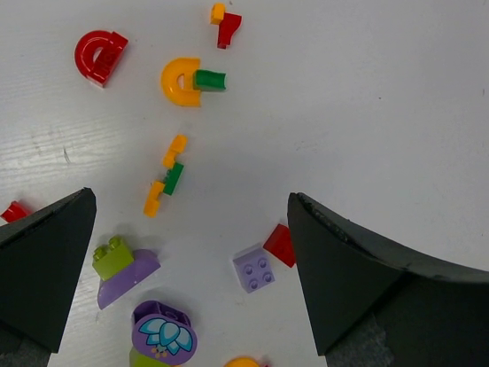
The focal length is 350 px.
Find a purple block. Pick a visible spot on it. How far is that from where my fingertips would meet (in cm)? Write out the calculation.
Where the fingertips would meet: pixel (190, 197), depth ≈ 14.9 cm
Purple block: pixel (145, 264), depth ≈ 31.1 cm
Forward = object depth - fingertip depth = 31.1 - 14.9 = 16.2 cm
Right of the fingertips ≈ -4.7 cm
Down from the fingertips ≈ 7.9 cm
Distance = √(forward² + right² + down²) = √(16.2² + (-4.7)² + 7.9²) = 18.6 cm
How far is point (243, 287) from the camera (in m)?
0.360
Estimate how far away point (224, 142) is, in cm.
36.0
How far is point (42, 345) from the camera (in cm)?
10.4
